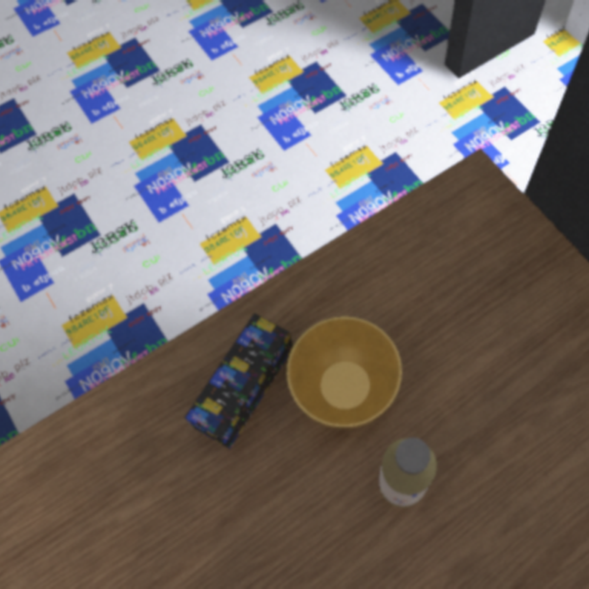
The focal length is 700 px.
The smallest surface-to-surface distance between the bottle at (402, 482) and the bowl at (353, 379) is 1.5 inches.
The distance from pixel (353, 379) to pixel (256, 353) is 4.6 inches.
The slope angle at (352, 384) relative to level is 0°.
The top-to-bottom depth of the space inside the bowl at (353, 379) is 2.2 inches.
